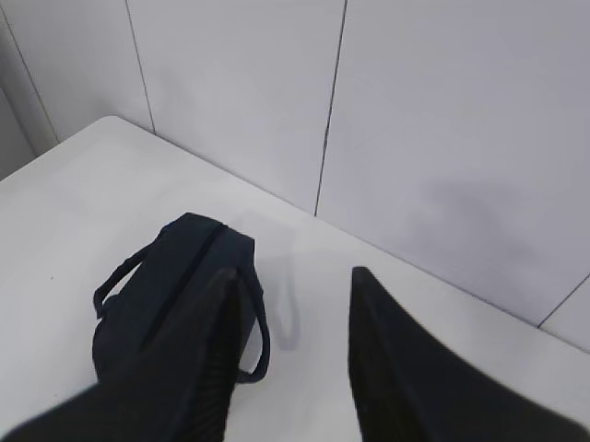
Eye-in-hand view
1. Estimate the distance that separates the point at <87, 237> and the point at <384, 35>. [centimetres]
58.4
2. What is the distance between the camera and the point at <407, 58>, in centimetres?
52.9
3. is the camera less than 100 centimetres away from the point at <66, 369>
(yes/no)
yes
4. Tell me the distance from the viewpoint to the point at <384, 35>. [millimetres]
526
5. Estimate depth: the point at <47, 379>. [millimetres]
618
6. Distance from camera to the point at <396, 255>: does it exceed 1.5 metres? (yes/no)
no
